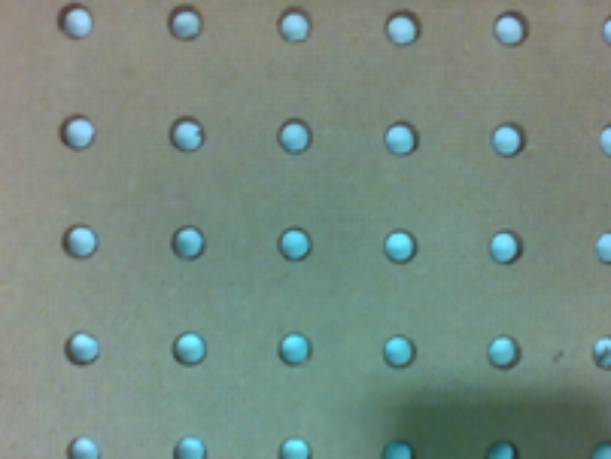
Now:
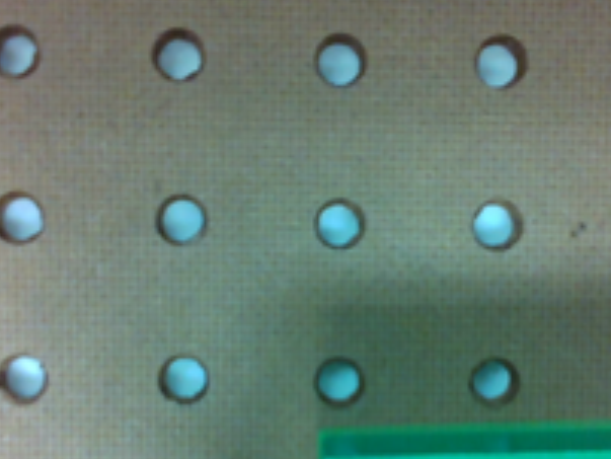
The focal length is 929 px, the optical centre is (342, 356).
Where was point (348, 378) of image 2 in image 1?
[404, 452]
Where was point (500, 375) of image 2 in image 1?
[506, 451]
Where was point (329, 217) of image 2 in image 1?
[392, 346]
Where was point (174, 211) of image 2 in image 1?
[290, 343]
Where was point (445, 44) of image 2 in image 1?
[469, 235]
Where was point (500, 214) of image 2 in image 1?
[505, 344]
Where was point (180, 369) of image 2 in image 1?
[291, 446]
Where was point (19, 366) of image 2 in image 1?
[188, 444]
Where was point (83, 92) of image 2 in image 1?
[233, 268]
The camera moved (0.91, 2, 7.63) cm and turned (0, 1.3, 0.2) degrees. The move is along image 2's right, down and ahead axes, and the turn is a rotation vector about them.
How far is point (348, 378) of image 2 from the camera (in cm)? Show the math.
Same point in image 1: (404, 452)
Lens distortion: small
Corrected for the turn = (404, 452) rotated by (0, -1.3, -0.2) degrees = (383, 452)
Parallax in y = 452 - 378 = 74 px
Pixels from centre = 452 - 356 = 96 px
Depth = (focal length · move down - pixels from centre · move ahead) / parallax = (929 · 2 - 96 · 7.63) / 74 = (1858 - 732.48) / 74 = 1125.52 / 74 = 15.2 cm
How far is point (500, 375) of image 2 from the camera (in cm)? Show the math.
Same point in image 1: (506, 451)
Lens distortion: small
Corrected for the turn = (506, 451) rotated by (0, -1.3, -0.2) degrees = (485, 450)
Parallax in y = 450 - 375 = 75 px
Pixels from centre = 450 - 356 = 94 px
Depth = (focal length · move down - pixels from centre · move ahead) / parallax = (929 · 2 - 94 · 7.63) / 75 = (1858 - 717.22) / 75 = 1140.78 / 75 = 15.2 cm
